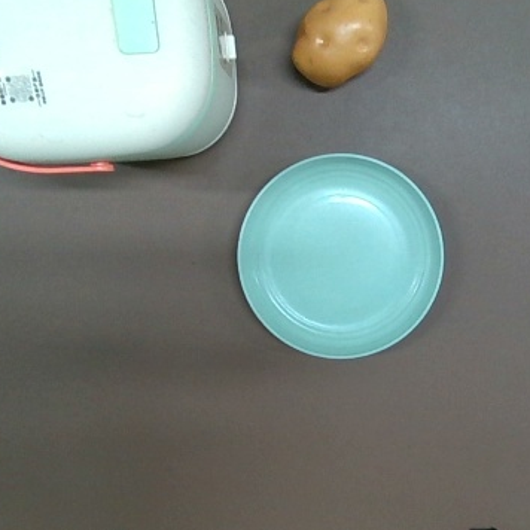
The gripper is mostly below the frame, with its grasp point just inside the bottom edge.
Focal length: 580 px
How far above or below the gripper's pointing line is the small orange-brown potato in the wrist camera image? Use mm. 255 millimeters up
Is the rice cooker leftward or rightward of the gripper? left
Depth to the plate located at x=340, y=255, please. Use mm. ~566 millimeters
Determine the axial distance between the fingertips and the small orange-brown potato. Use mm. ~354 millimeters
Give me the side offset to the small orange-brown potato, measured from the fingertips. Use mm. 9 millimeters right
gripper pushed 400 millimeters where it points... still short of the rice cooker? no
